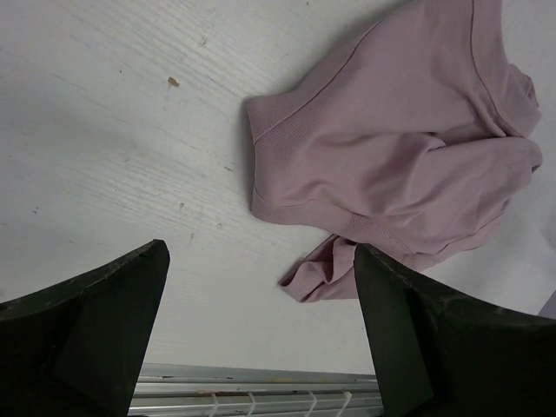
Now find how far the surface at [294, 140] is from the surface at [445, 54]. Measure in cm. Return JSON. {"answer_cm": 16.2}
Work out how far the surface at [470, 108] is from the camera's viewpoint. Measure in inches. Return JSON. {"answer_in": 11.9}
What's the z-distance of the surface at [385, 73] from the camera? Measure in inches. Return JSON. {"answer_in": 9.7}
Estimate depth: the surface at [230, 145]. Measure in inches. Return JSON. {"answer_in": 9.3}
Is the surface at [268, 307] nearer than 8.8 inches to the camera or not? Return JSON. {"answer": false}
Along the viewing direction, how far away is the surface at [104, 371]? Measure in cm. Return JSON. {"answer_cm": 9.7}
